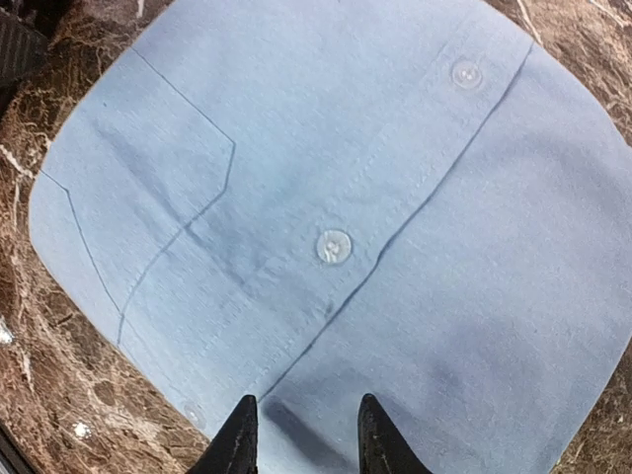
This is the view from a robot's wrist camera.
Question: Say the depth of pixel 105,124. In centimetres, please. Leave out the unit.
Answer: 13.2

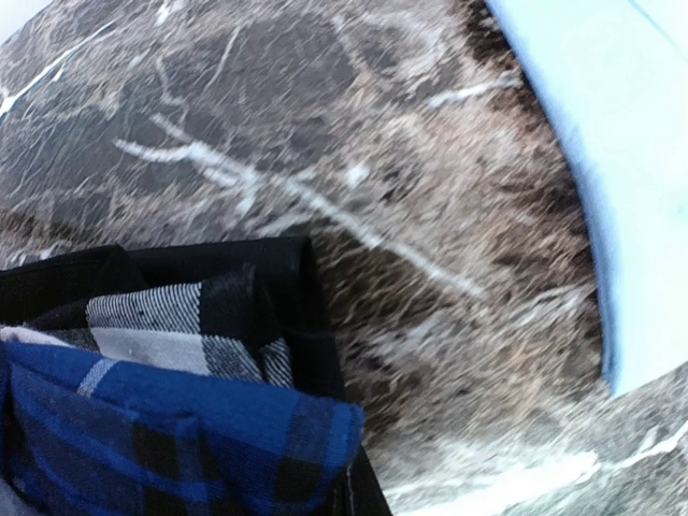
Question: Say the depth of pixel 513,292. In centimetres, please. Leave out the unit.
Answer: 11.9

